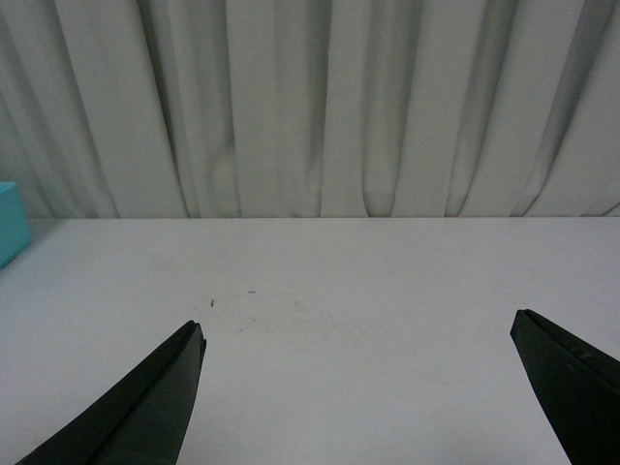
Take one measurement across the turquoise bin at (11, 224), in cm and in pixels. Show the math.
Real span ≈ 11.0 cm
Edge pixels: (15, 184), (15, 256)
Span in the image = 256 − 184 = 72 px
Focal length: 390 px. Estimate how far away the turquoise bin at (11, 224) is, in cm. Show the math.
Depth = focal length × real span ÷ span in the image = 390 × 11.0 ÷ 72 = 59.6 cm
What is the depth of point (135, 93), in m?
0.531
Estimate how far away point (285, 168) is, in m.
0.614
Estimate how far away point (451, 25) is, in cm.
48.4
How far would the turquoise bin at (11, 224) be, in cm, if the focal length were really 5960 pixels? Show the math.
Depth = focal length × real span ÷ span in the image = 5960 × 11.0 ÷ 72 = 910.6 cm
